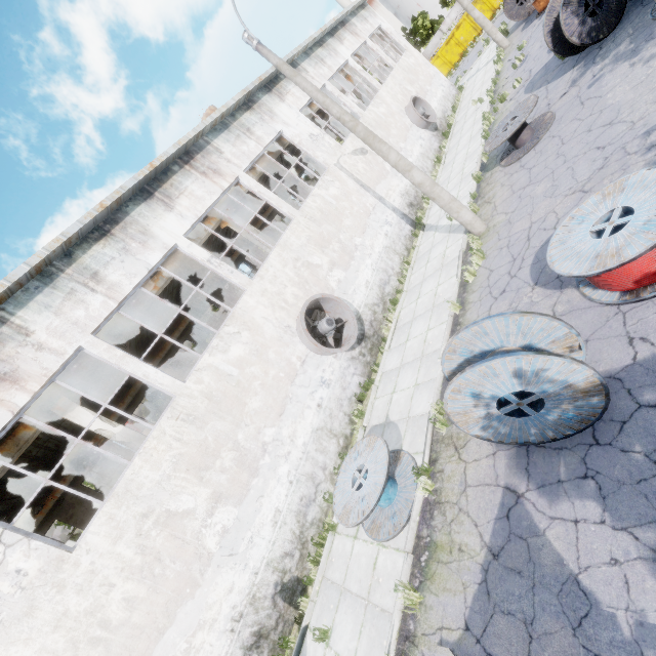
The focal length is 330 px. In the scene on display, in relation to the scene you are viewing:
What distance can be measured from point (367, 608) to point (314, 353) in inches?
269

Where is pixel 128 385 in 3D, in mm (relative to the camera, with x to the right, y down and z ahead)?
(-13619, 3956, 22406)

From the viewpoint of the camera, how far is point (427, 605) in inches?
215

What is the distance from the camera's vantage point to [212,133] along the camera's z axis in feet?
42.2

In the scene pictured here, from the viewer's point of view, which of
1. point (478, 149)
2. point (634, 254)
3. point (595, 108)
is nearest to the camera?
point (634, 254)

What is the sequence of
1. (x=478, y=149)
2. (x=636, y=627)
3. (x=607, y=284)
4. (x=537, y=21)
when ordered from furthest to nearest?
(x=537, y=21) > (x=478, y=149) > (x=607, y=284) > (x=636, y=627)

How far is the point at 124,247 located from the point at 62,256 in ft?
4.93

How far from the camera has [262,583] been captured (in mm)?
8164

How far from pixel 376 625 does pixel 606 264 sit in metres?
7.37

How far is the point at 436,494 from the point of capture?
21.5 ft

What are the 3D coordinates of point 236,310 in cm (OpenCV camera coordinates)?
(-295, -58, 1056)

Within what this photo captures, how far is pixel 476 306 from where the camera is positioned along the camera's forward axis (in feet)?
29.0

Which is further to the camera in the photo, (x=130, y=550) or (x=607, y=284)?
(x=130, y=550)

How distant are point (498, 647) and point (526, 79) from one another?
20.1 meters

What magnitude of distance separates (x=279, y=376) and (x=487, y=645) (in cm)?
754

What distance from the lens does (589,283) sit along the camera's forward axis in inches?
240

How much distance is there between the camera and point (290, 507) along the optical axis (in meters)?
9.11

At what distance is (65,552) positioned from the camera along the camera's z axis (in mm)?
6781

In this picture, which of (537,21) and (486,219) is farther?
(537,21)

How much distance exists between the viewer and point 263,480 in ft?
29.7

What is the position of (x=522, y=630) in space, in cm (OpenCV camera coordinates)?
(248, 387, 419)

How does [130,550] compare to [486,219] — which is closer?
[130,550]

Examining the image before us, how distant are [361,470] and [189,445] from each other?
14.7 ft
